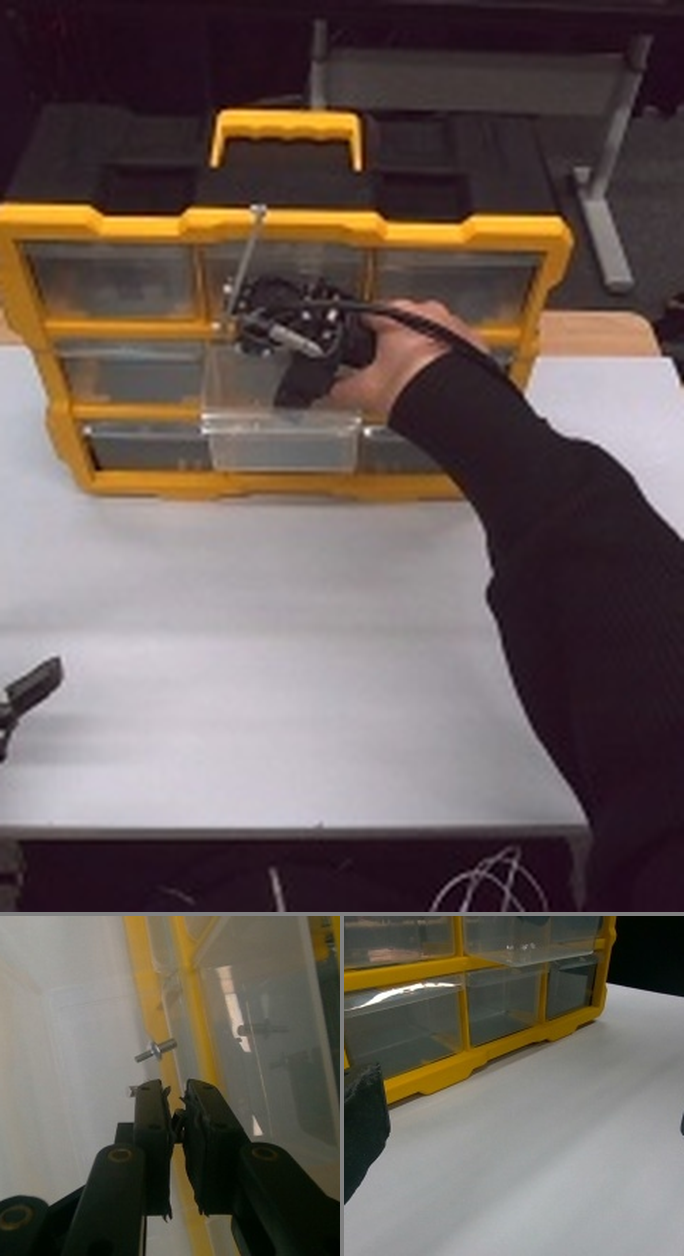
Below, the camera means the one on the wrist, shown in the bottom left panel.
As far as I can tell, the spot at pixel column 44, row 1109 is 0.240m from the camera.
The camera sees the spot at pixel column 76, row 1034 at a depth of 0.242m.
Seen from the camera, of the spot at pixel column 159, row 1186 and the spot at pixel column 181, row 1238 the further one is the spot at pixel column 181, row 1238.
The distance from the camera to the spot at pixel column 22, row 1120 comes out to 0.236m.
